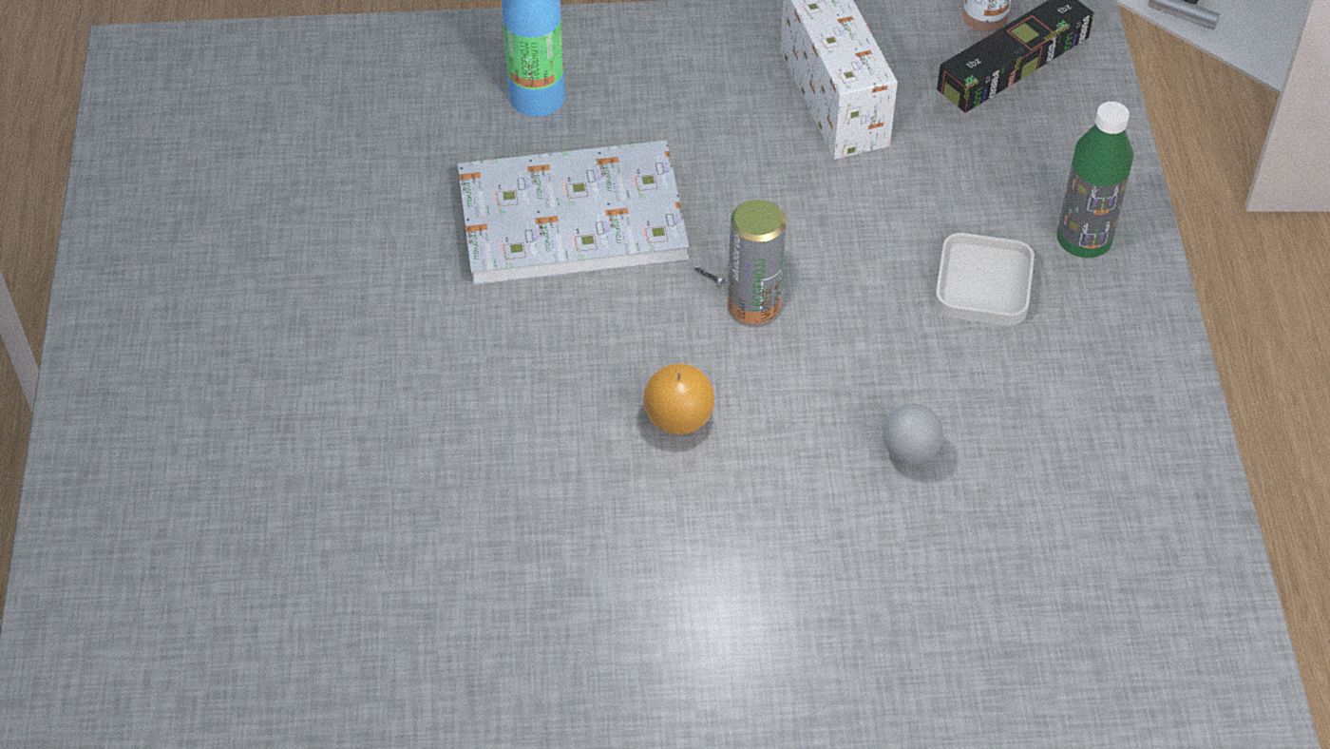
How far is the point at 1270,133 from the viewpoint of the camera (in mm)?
3037

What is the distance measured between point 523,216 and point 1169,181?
1.365m

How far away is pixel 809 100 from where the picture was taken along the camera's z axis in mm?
2292

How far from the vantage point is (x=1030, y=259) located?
216.2 cm

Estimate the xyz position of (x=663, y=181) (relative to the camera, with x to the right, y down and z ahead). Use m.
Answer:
(-0.001, -0.199, 2.214)

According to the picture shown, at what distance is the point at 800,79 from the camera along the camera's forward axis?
7.570 feet

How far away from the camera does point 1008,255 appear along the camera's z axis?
2.174m

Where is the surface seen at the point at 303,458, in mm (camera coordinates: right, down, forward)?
(-341, 79, 2026)

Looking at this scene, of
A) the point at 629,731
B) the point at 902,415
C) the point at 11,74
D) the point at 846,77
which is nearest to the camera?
the point at 629,731

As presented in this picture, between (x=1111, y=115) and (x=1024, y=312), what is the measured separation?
210 mm

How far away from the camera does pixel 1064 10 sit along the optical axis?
2339 mm

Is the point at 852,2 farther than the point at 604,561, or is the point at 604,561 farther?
the point at 852,2

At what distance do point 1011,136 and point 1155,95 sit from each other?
1.120 m

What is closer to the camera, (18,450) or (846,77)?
(846,77)

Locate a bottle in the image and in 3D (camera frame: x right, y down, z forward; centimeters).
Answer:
[1096,184], at (42.1, -18.5, 209.0)

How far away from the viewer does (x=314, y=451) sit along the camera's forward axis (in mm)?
2030

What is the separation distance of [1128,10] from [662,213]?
1.506m

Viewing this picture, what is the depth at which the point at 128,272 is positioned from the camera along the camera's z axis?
216.7 cm

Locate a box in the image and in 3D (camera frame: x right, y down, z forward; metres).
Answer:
[839, 73], at (0.179, -0.308, 2.200)
